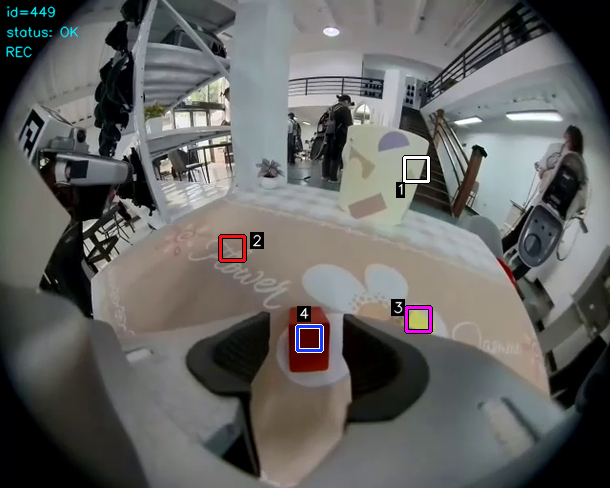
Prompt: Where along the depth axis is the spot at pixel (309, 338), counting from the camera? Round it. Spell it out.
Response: nine centimetres

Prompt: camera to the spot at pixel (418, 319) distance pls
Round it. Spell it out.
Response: eleven centimetres

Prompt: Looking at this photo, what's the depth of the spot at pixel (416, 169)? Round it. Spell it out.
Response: twenty-two centimetres

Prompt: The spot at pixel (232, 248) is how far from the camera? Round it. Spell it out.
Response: twenty centimetres

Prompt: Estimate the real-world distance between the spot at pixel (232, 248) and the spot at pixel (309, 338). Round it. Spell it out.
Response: seventeen centimetres

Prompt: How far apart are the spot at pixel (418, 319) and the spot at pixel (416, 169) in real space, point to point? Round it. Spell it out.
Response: twenty-six centimetres

